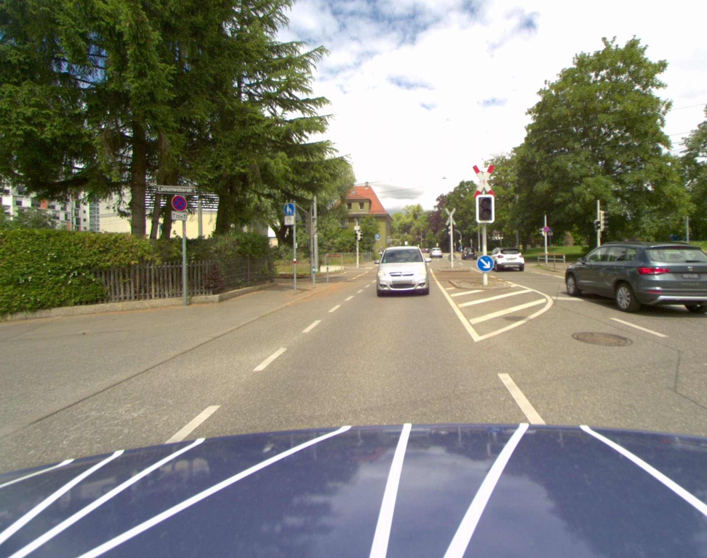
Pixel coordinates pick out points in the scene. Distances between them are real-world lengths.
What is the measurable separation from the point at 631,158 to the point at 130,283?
29.3m

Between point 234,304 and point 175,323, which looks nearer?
point 175,323

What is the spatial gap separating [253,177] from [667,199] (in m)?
28.9

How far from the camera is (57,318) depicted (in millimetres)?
9724

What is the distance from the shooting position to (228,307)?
10.5m

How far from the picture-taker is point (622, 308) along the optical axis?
789 cm

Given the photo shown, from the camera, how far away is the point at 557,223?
2992 cm

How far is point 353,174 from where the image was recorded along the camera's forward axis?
48047 millimetres

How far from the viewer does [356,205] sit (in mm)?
56072

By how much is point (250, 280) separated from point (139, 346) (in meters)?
5.87

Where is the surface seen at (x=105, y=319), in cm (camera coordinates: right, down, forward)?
(-601, 94, 983)

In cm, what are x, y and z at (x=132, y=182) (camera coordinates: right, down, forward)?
(-654, -301, 1152)

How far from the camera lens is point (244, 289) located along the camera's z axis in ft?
40.2

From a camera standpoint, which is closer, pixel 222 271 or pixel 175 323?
pixel 175 323

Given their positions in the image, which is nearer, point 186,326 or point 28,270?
point 186,326

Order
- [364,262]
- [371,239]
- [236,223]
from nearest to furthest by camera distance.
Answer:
[236,223], [364,262], [371,239]

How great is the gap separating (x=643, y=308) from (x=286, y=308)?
875 centimetres

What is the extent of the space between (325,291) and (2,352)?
852 cm

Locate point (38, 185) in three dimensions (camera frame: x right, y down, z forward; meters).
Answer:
(-8.62, -2.69, 11.03)

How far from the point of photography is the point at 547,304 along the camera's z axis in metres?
8.88

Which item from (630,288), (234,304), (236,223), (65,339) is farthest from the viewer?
(236,223)

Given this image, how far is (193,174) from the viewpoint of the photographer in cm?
1190

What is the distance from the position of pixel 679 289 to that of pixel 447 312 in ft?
15.4
